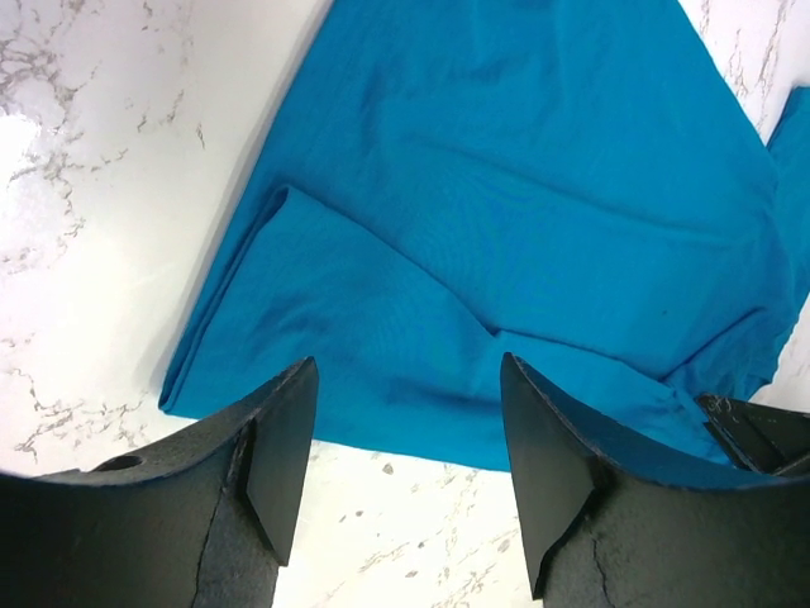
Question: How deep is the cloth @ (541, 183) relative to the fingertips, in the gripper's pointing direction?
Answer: 17.2 cm

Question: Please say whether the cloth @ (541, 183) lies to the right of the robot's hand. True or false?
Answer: true

